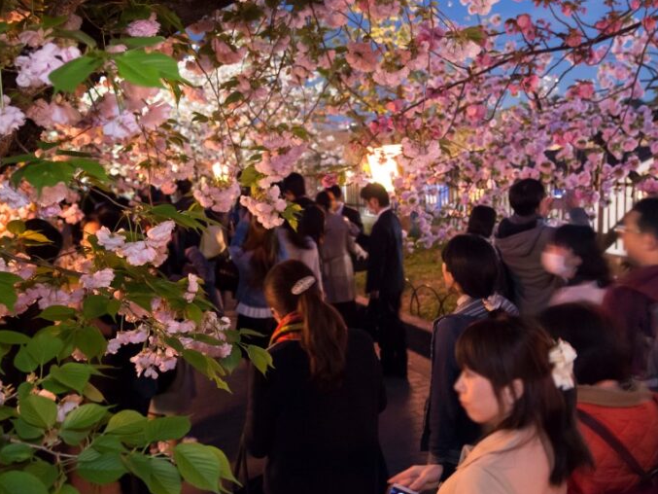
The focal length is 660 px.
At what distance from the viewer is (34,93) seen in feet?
6.34

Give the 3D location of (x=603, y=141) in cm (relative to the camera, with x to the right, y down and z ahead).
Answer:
(370, -142, 880)

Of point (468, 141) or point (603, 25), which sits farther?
point (468, 141)

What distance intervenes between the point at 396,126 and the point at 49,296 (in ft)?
11.4

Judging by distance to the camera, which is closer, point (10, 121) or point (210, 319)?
point (10, 121)

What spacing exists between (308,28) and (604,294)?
2.29 m

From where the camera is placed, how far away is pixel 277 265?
3.41 m

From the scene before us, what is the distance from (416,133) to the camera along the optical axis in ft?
14.8

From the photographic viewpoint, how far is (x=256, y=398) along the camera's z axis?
116 inches

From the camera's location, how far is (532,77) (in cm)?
581

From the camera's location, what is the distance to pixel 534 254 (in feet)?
18.1

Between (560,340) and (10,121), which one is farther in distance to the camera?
(560,340)

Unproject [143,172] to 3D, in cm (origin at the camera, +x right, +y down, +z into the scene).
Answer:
(-91, -37, 322)

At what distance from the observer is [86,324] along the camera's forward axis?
213 cm

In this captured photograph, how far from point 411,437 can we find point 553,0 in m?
3.99

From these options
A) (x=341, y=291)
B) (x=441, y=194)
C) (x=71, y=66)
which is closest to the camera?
(x=71, y=66)

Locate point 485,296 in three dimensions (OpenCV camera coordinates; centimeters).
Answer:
(84, 26, 353)

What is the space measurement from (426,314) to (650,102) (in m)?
4.34

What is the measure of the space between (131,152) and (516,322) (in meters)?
2.46

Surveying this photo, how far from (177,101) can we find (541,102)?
9.45m

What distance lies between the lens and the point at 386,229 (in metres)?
7.14

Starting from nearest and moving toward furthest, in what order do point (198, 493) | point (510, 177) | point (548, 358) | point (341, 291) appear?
point (548, 358)
point (198, 493)
point (341, 291)
point (510, 177)

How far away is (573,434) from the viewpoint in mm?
2049
